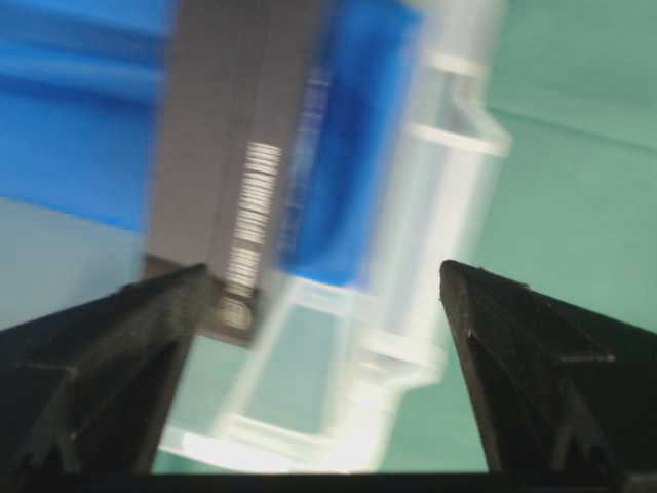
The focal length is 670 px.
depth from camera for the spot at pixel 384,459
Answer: 41.8 centimetres.
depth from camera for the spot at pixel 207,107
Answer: 24.4 centimetres.
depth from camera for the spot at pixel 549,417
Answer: 10.5 centimetres.
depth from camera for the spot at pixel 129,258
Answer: 36.0 centimetres.
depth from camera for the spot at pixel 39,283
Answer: 37.7 centimetres.
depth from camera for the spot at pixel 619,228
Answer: 35.4 centimetres.
